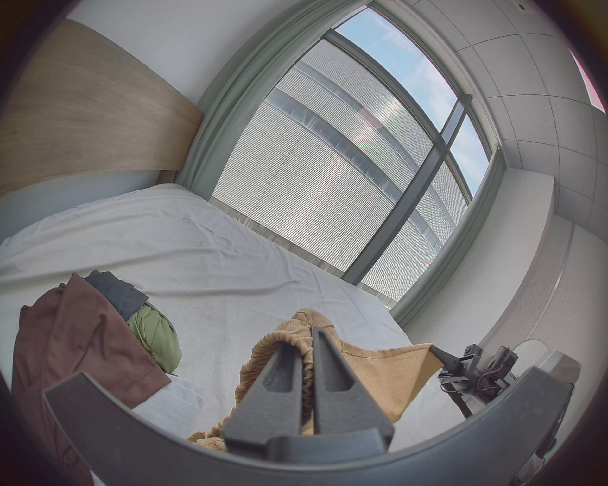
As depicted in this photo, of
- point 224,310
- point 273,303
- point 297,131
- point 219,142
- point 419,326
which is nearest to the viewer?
point 224,310

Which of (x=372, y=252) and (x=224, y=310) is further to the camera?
(x=372, y=252)

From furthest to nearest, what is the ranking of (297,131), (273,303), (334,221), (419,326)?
(419,326)
(334,221)
(297,131)
(273,303)

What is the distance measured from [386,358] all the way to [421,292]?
1760mm

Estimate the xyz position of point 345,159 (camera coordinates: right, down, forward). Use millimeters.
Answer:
(316, -640, 1147)

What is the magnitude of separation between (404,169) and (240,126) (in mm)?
1365

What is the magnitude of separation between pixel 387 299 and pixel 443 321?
0.733m

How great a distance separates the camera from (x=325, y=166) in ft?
3.744

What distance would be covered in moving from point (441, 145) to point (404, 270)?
1.323m

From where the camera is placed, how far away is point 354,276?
4.704 ft

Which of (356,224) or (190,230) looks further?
(356,224)

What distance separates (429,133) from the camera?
1.144 metres

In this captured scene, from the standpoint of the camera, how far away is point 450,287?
149.8 cm

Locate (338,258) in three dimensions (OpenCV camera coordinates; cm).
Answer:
(30.9, 13.7, 145.2)

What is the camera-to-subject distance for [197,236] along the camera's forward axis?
0.597 metres

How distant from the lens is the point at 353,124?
3.475 feet

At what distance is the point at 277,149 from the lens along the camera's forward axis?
3.399 ft

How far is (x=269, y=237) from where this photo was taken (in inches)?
48.65

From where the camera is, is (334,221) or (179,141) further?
(334,221)

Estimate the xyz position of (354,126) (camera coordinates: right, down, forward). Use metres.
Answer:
(0.386, -0.898, 1.066)

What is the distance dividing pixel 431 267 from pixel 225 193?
2.053m

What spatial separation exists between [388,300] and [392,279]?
0.933ft

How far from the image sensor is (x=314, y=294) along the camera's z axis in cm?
81.9
